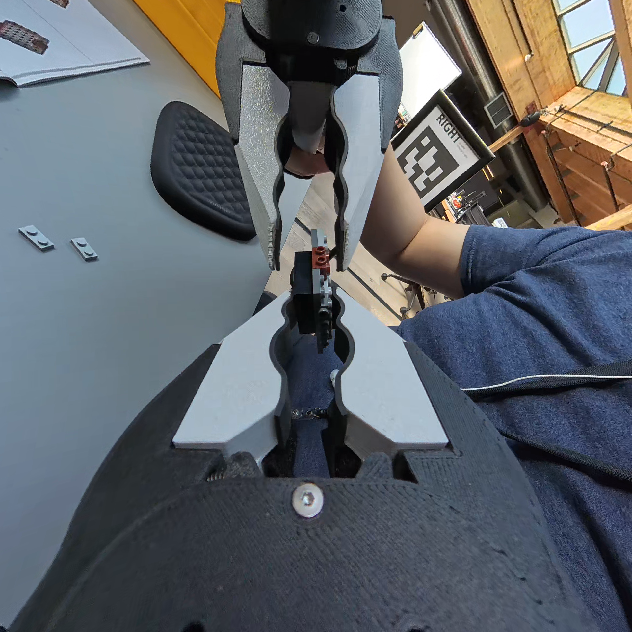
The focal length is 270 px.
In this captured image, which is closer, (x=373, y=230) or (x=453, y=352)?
(x=453, y=352)

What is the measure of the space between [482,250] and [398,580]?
1.266 feet

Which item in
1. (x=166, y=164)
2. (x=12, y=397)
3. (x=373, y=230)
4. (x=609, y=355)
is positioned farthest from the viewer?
(x=373, y=230)

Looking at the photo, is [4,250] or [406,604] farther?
[4,250]

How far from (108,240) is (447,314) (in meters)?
0.332

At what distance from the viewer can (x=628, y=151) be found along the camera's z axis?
13.184 ft

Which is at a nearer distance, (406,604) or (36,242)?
(406,604)

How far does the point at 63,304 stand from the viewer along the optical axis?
170 millimetres

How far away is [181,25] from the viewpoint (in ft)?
1.233

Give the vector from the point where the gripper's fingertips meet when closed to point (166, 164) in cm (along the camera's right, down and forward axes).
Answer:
(-14.6, -13.4, 10.7)

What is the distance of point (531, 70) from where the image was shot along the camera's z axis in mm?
4997

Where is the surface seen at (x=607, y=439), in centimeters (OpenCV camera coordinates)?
(19.2, 8.1, 17.5)

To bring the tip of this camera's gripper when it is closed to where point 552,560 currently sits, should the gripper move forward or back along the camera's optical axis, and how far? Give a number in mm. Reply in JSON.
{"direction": "back", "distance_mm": 107}

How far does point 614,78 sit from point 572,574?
7.768m

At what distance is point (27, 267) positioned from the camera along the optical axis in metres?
0.165

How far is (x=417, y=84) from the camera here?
3.056 meters

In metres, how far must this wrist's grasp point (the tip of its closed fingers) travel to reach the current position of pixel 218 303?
0.138

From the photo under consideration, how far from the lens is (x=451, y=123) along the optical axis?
0.721 metres

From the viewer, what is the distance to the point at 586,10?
13.753 ft

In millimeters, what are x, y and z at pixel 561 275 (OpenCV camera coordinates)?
(251, -41, 271)

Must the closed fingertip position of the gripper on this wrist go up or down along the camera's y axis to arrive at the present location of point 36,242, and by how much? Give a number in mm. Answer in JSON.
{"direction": "up", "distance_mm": 33}

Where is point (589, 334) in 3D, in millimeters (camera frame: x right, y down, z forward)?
(231, 15, 223)

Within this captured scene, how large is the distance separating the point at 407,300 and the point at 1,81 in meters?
2.944

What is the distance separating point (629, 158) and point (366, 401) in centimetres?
649.5

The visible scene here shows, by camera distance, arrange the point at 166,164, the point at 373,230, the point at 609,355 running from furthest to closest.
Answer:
the point at 373,230, the point at 166,164, the point at 609,355

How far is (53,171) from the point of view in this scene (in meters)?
0.200

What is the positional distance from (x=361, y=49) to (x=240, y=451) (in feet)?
0.629
